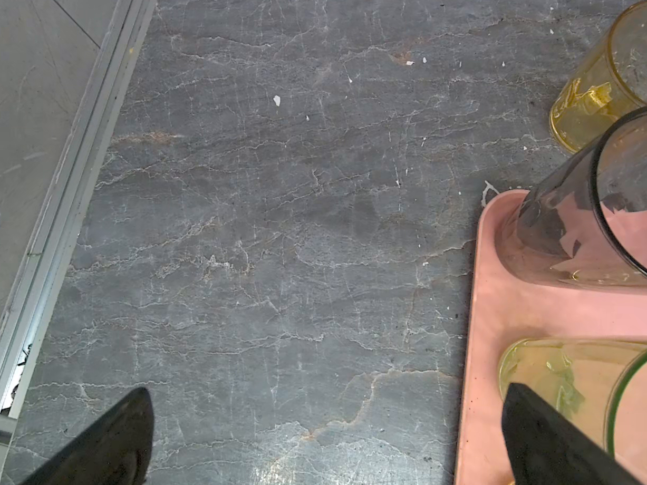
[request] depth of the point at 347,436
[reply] 28.1 centimeters.
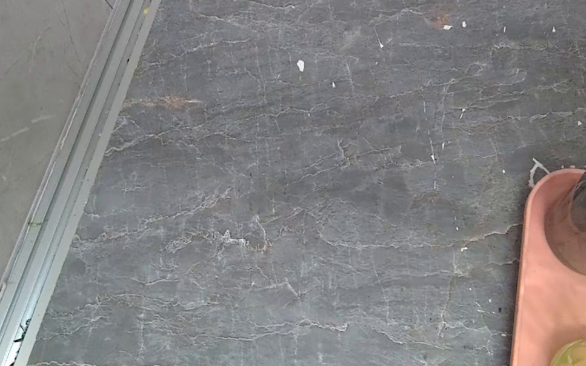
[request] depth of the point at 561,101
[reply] 31.0 centimeters.
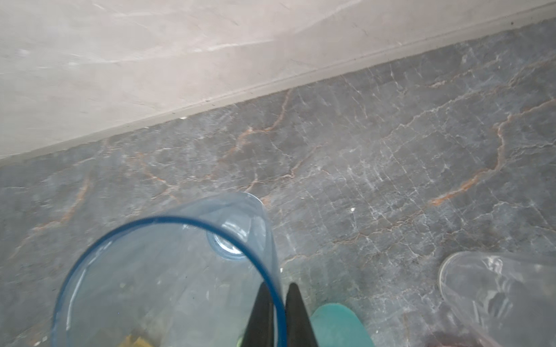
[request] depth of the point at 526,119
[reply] 23.3 centimeters.
